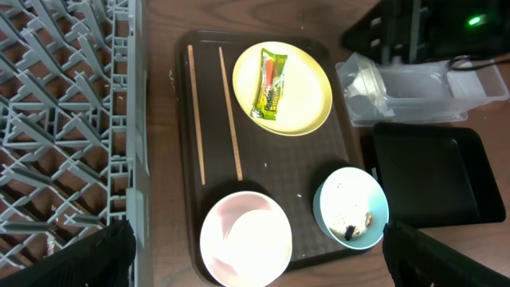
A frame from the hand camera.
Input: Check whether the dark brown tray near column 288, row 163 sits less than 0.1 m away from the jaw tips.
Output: nope
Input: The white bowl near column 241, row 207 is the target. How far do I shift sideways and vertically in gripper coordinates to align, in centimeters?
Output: 2.0 cm to the left and 15.9 cm down
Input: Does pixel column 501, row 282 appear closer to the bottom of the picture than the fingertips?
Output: yep
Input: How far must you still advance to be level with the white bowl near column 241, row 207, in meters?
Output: 0.206 m
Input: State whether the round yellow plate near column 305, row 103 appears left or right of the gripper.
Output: right
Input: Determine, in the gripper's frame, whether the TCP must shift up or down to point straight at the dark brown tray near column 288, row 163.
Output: down
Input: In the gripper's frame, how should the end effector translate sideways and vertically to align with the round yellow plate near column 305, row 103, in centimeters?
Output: 8.7 cm to the right and 6.8 cm down
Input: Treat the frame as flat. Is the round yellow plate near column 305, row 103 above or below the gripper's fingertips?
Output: above
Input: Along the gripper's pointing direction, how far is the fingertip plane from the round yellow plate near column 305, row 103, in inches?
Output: 15.1 in
